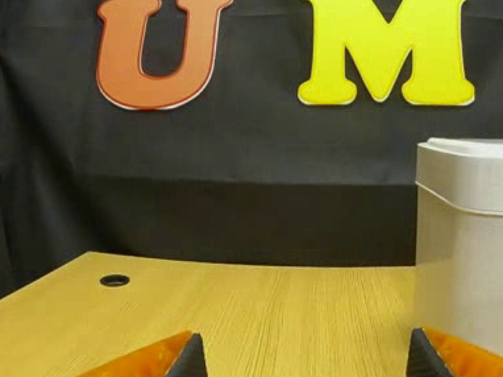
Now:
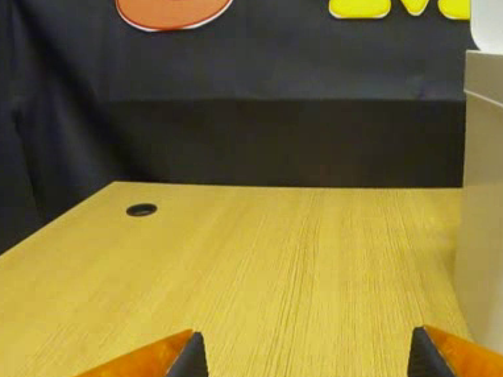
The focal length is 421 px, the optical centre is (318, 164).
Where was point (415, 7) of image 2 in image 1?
[379, 93]
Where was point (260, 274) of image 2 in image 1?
[225, 349]
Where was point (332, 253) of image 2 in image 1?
[295, 330]
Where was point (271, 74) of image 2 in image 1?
[242, 156]
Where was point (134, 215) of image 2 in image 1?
[108, 285]
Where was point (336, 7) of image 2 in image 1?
[305, 93]
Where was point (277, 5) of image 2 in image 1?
[249, 90]
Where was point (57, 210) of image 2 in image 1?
[32, 275]
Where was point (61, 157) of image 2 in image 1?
[38, 225]
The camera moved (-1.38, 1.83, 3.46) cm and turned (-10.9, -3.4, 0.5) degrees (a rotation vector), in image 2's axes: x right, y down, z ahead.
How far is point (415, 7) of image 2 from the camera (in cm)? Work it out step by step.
Same point in image 1: (379, 93)
Lens distortion: too large to triangulate
Depth ≈ 68.0 cm
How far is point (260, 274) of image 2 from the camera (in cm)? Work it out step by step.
Same point in image 1: (225, 349)
Lens distortion: too large to triangulate
Depth ≈ 45.9 cm
